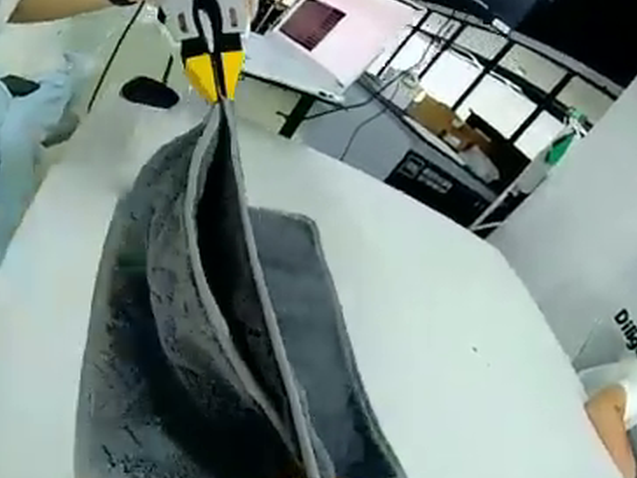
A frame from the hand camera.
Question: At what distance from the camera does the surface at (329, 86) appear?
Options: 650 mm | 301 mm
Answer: 650 mm

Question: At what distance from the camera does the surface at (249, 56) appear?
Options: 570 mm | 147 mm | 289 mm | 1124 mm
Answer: 570 mm

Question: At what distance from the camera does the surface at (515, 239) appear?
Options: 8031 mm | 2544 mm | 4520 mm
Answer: 2544 mm

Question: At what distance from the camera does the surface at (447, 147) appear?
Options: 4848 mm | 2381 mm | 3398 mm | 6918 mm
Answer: 2381 mm

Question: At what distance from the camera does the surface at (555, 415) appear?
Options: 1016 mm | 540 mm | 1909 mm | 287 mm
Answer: 540 mm

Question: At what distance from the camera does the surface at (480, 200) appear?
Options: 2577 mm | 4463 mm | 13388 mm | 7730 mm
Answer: 2577 mm

